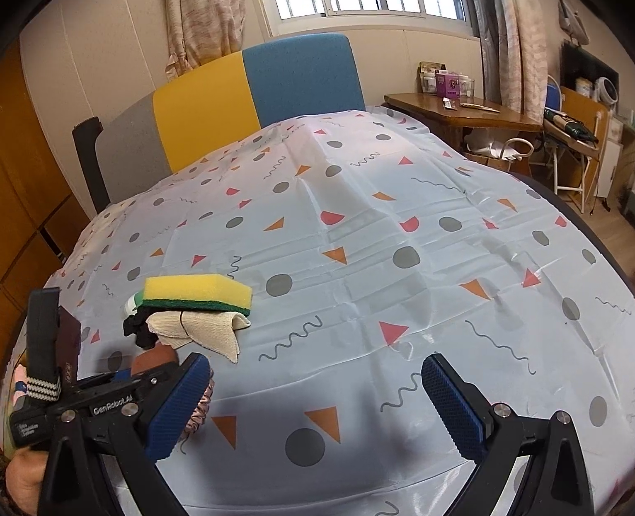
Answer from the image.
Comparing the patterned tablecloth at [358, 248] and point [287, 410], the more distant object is the patterned tablecloth at [358, 248].
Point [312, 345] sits 216 mm from the camera.
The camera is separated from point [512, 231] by 265 mm.
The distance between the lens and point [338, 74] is 717 mm.
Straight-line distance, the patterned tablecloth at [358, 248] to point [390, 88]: 1123 mm.
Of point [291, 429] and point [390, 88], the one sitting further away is point [390, 88].
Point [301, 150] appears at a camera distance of 470 mm.
